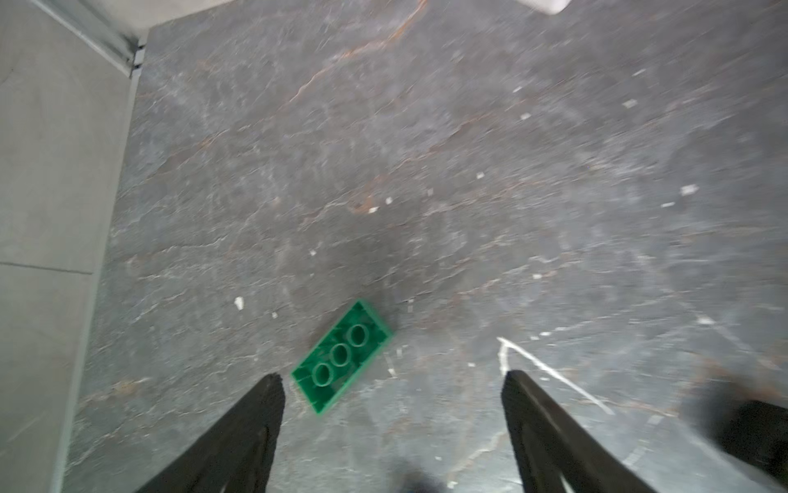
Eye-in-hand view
<question>Is the arm lined up on the green brick near (346, 350), give or take 0.03 metres?
A. No B. Yes</question>
<answer>A</answer>
<question>Along the direction of approach, how far does the green brick near (346, 350) lie ahead of the tips?
A. 0.067 metres B. 0.037 metres C. 0.224 metres D. 0.123 metres</question>
<answer>A</answer>
